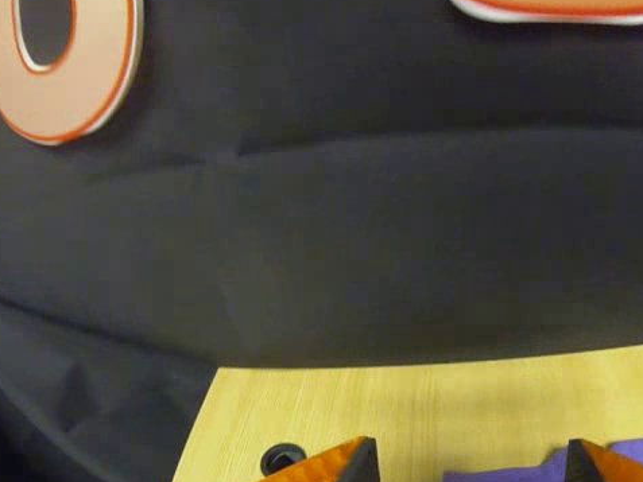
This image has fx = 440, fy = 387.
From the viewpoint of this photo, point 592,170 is 8.7 inches away.
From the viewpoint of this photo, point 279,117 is 9.9 inches away.
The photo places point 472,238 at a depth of 11.0 inches.
